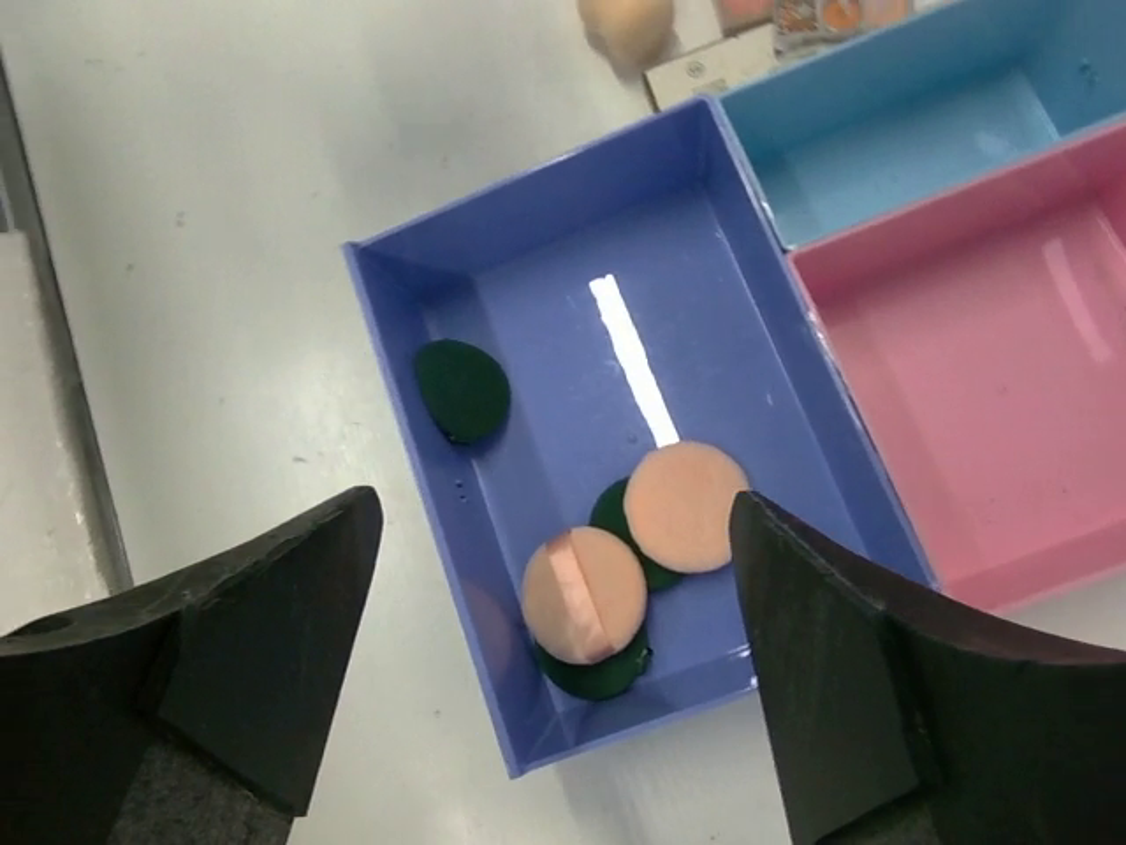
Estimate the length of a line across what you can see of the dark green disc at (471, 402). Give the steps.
Real size ≈ 5.1 cm
Endpoints: (440, 340), (488, 436)
Size in pixels = √((488 - 440)² + (436 - 340)²) = 107 px
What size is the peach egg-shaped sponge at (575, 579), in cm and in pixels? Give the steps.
Real size ≈ 5.5 cm
Endpoints: (555, 539), (613, 654)
Size in pixels = √((613 - 555)² + (654 - 539)²) = 129 px
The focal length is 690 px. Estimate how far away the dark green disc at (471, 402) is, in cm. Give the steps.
Depth = focal length · real size / size in pixels = 690 · 5.1 / 107 = 32.9 cm
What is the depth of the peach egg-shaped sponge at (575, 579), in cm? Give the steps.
Depth = focal length · real size / size in pixels = 690 · 5.5 / 129 = 29.4 cm
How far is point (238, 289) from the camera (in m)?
0.382
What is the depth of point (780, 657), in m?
0.116
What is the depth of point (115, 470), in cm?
37.6
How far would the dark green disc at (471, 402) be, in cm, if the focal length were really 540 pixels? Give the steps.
Depth = focal length · real size / size in pixels = 540 · 5.1 / 107 = 25.7 cm
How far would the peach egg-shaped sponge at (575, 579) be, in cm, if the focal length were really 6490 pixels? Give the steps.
Depth = focal length · real size / size in pixels = 6490 · 5.5 / 129 = 276.7 cm
